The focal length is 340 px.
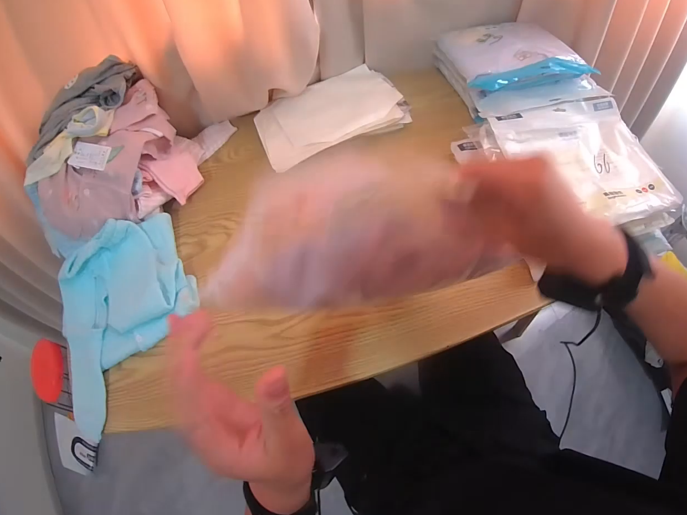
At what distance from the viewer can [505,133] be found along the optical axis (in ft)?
1.631

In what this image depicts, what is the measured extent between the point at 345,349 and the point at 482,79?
1.650 feet

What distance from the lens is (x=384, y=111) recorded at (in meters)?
0.582

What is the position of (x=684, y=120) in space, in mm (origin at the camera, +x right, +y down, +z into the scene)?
(1466, -605, 821)

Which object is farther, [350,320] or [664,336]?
[350,320]

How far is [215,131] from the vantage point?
2.270ft

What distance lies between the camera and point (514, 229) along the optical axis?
0.205m

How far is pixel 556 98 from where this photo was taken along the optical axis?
49.4 centimetres

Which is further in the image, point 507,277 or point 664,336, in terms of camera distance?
point 507,277

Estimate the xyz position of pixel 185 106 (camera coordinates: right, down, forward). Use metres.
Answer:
(-0.368, -0.316, 0.641)

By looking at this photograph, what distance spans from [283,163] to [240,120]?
21.4cm

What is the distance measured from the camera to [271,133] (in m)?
0.625

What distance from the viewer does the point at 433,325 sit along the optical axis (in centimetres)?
43.5

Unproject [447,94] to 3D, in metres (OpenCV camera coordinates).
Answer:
(0.213, -0.354, 0.648)

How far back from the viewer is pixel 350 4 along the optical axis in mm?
516

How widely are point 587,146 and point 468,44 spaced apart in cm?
32.6

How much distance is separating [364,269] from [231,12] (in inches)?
19.54

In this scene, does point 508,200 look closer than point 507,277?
Yes

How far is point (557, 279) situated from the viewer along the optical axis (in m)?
0.257

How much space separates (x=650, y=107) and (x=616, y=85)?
11.34 inches

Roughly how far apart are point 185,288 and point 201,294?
29 millimetres
